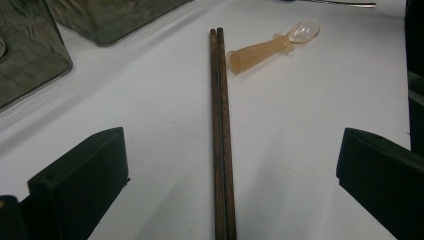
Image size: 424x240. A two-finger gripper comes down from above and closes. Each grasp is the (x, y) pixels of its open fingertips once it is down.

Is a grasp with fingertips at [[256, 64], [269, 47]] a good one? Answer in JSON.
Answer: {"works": false, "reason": "too_narrow"}

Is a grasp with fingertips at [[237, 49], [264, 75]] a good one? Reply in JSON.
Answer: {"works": true}

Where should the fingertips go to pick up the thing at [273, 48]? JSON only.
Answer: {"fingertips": [[252, 41], [273, 72]]}

